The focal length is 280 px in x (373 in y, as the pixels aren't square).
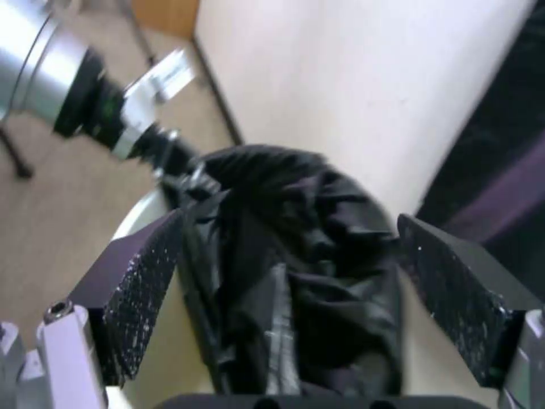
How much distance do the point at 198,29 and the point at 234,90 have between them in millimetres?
587

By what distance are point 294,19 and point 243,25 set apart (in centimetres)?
34.6

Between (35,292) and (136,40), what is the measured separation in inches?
45.54

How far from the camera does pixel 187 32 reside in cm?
157.3

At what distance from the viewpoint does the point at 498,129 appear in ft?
1.156

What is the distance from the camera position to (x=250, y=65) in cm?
105.0

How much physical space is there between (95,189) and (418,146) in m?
0.801

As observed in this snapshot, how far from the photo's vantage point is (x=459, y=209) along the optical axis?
1.289 feet

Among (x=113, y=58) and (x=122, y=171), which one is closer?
(x=122, y=171)

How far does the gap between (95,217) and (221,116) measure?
650mm

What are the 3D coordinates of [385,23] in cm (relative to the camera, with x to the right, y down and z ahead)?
(23.6, -28.4, 57.1)

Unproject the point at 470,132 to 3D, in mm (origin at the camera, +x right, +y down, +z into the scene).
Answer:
(278, -75, 382)

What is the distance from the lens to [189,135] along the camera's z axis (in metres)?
1.052

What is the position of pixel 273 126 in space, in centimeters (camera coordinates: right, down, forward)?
(0.2, -19.4, 92.4)

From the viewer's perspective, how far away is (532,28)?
319mm

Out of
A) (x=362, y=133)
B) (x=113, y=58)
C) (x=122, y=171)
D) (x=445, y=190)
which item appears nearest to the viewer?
(x=445, y=190)

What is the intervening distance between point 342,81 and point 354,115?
0.078m

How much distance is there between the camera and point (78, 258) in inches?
24.40

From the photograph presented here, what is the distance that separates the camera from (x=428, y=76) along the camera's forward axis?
49.8 cm

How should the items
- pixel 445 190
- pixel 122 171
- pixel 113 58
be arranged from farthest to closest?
pixel 113 58 → pixel 122 171 → pixel 445 190

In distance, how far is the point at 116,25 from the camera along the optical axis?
139.4 centimetres

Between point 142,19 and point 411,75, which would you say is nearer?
point 411,75

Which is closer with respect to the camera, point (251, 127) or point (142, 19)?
point (251, 127)
